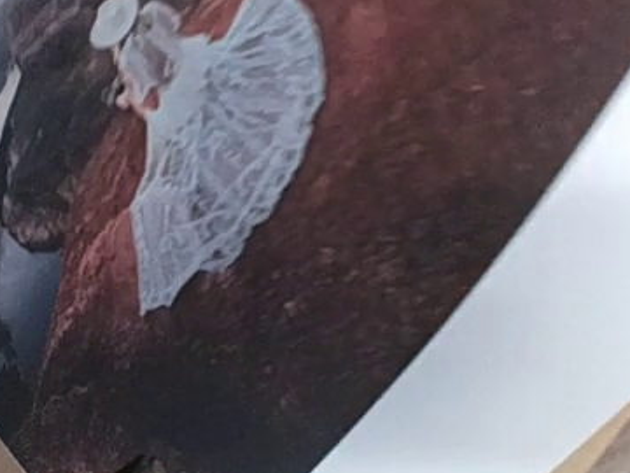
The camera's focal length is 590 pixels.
In this image, the depth of the point at (91, 317) is roughly 200 mm.
The straight-line distance between the point at (53, 181) and the point at (95, 321) is 56 mm.
The camera sees the point at (95, 321) at a depth of 199 mm.
The image puts the point at (63, 42) at a depth of 221 mm.
The distance between the camera and the point at (53, 181) comes out to 213 mm.
The straight-line distance between the point at (86, 466) and the point at (63, 42) is 163 mm.
Straight-line distance, the point at (77, 190) to the point at (98, 72): 45 mm.
In camera coordinates, the point at (77, 190) has a depth of 209 mm.
